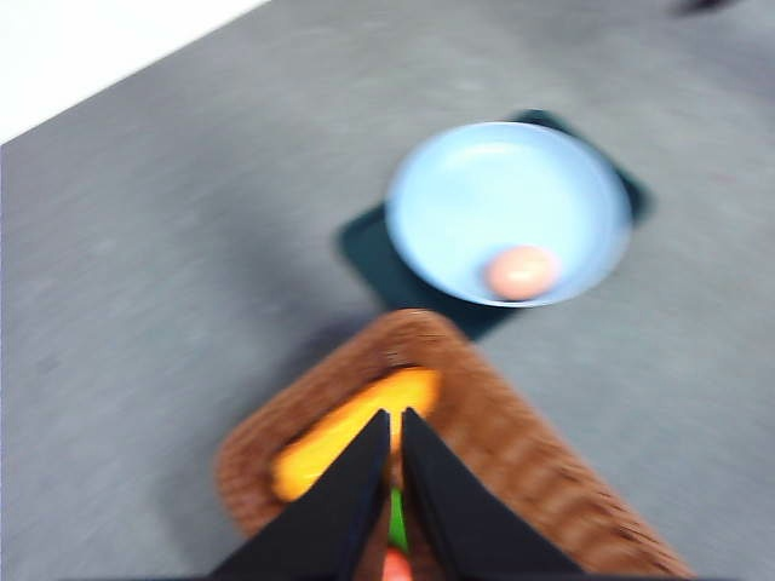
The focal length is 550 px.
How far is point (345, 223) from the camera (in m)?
0.540
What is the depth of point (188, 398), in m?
0.469
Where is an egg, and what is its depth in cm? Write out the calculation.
Pixel: (523, 271)
Endpoints: (486, 272), (558, 272)
Span in the image = 558 − 486 = 72 px
Actual span ≈ 6.5 cm
Depth = focal length × actual span / span in the image = 550 × 6.5 / 72 = 49.7 cm
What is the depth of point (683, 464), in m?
0.423
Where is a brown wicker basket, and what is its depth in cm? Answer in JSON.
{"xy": [510, 447], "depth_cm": 39.9}
